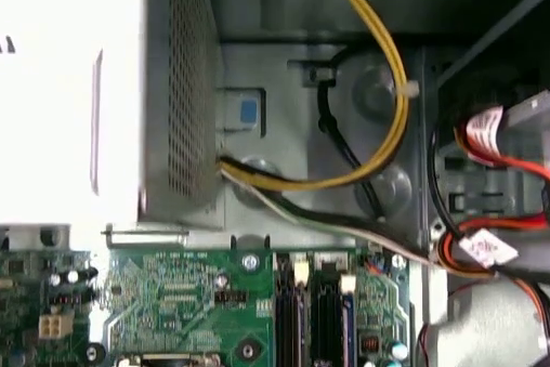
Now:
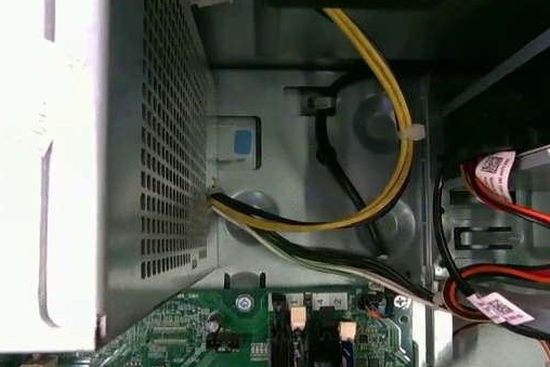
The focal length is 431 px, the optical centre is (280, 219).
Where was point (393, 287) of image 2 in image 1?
[391, 246]
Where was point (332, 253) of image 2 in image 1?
[334, 215]
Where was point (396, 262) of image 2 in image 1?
[394, 224]
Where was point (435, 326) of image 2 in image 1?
[431, 286]
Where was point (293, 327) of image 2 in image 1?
[297, 281]
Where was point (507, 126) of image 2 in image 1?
[495, 85]
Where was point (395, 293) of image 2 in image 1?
[393, 252]
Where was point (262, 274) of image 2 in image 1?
[267, 236]
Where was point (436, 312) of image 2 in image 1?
[432, 271]
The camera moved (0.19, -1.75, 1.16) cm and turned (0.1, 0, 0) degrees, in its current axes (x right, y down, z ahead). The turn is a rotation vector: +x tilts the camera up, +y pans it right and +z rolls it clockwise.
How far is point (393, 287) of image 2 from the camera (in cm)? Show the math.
In image 1: (391, 246)
Lens distortion: small
With the camera's turn undone = (391, 246) rotated by (-0.1, 0, 0) degrees = (391, 247)
Disparity in y = 247 − 287 = -40 px
Pixels from centre = 247 − 219 = 28 px
Depth = (focal length × move down − pixels from centre × move ahead) ÷ disparity = (431 × (-1.75) − 28 × 1.16) ÷ (-40) = (-754.25 − 32.48) ÷ (-40) = -786.73 ÷ (-40) = 19.7 cm
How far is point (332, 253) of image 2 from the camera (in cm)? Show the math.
In image 1: (334, 215)
Lens distortion: small
With the camera's turn undone = (334, 215) rotated by (-0.1, 0, 0) degrees = (334, 216)
Disparity in y = 216 − 253 = -37 px
Pixels from centre = 216 − 219 = -3 px
Depth = (focal length × move down − pixels from centre × move ahead) ÷ disparity = (431 × (-1.75) − (-3) × 1.16) ÷ (-37) = (-754.25 − (-3.48)) ÷ (-37) = -750.77 ÷ (-37) = 20.3 cm
